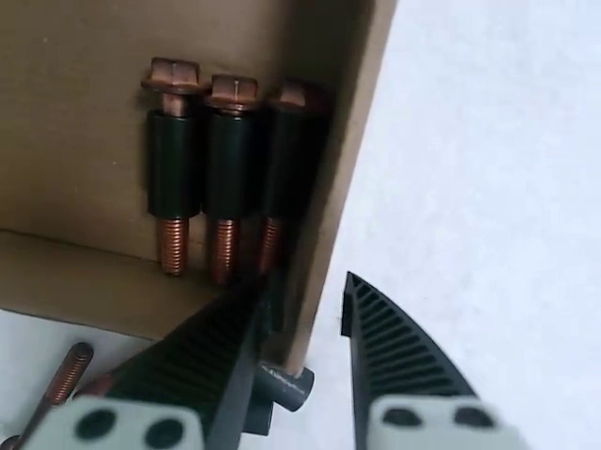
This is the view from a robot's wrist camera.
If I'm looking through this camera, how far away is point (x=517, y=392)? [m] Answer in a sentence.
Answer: It's roughly 0.177 m from the lens.
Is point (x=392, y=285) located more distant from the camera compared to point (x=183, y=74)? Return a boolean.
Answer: true
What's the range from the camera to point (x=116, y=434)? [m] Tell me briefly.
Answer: Roughly 0.070 m.
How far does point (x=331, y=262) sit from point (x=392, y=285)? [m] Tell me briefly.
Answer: Best guess: 0.026 m.
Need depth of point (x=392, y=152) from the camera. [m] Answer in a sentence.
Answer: Point (x=392, y=152) sits about 0.150 m away.
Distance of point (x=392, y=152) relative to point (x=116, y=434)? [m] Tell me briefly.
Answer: Around 0.118 m.
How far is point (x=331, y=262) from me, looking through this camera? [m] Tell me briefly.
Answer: Maybe 0.166 m.
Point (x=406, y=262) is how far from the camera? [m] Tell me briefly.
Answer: Close to 0.163 m.
